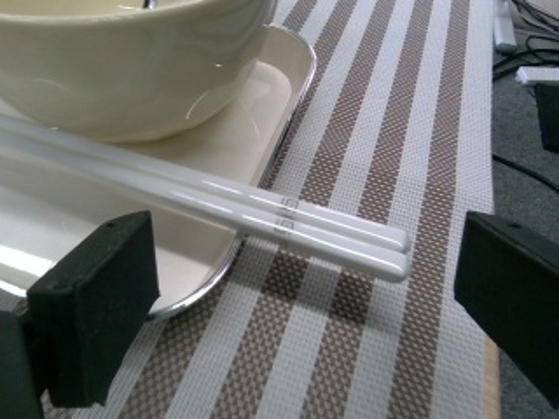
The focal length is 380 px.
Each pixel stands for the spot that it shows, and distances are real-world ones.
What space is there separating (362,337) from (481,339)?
3.7 cm

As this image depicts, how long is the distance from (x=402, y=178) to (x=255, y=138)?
62mm

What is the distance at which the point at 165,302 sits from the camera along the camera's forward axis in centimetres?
11.5

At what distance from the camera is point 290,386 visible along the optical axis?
0.11 metres

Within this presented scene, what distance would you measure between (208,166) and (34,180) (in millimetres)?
64

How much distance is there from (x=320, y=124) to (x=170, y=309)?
0.356 feet

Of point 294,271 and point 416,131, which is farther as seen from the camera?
point 416,131

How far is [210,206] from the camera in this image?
0.11 meters

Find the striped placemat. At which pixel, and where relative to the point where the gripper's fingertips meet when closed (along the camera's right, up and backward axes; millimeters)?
[392, 112], offset (46, 51, -64)

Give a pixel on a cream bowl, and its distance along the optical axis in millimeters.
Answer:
(95, 70), 97 millimeters

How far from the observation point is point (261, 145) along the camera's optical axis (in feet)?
0.51

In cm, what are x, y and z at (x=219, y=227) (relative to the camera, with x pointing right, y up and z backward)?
(-2.1, -0.6, -13.2)

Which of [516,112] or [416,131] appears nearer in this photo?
[416,131]

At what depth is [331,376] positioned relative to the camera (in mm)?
109

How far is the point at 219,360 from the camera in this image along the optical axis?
109 millimetres

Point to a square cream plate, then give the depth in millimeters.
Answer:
[252, 131], 159 millimeters

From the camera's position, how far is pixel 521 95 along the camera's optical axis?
120.4cm

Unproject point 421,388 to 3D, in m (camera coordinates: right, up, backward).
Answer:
(0.041, -0.051, -0.109)

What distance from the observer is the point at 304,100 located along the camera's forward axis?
0.584 ft

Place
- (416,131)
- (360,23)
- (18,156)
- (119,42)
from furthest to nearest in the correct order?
(360,23) → (416,131) → (18,156) → (119,42)
